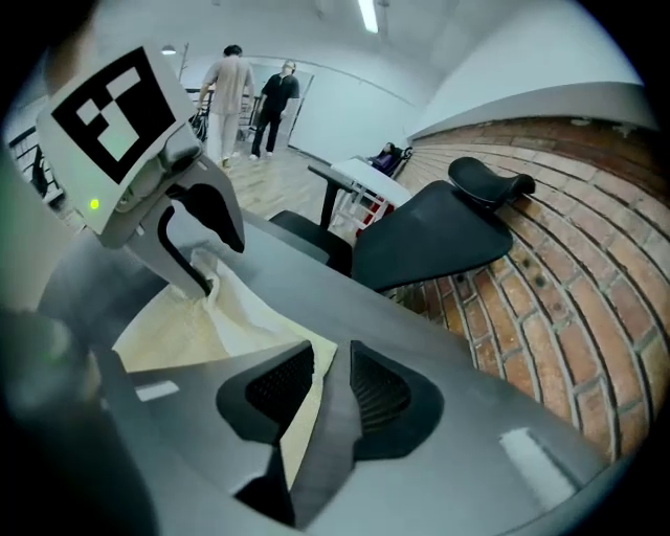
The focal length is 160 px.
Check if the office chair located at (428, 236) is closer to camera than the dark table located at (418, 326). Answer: nope
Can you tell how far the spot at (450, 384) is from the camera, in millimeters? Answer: 197
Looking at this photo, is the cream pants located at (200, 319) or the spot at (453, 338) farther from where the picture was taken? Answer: spot at (453, 338)
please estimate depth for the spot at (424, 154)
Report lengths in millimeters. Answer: 1376
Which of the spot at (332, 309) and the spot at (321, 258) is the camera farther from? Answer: spot at (321, 258)
